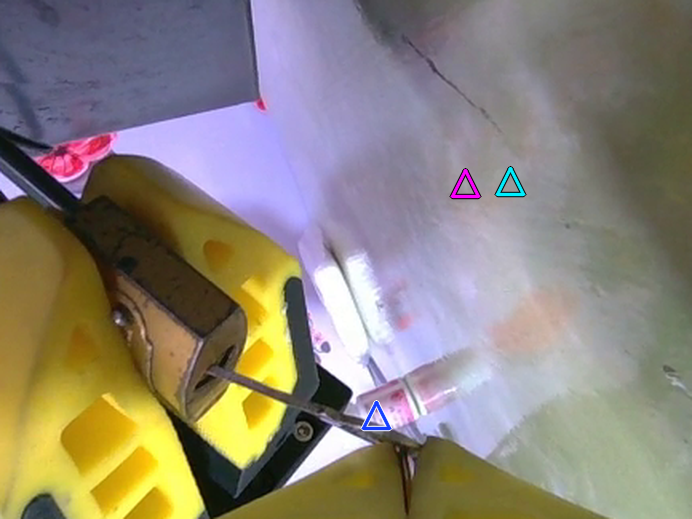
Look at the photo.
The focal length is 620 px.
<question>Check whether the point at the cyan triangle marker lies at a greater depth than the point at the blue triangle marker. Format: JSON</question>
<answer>{"estimate": false}</answer>
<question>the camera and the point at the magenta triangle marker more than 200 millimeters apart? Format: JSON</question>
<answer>{"estimate": false}</answer>
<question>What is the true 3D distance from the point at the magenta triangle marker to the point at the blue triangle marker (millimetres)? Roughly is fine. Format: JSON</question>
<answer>{"estimate_mm": 291}</answer>
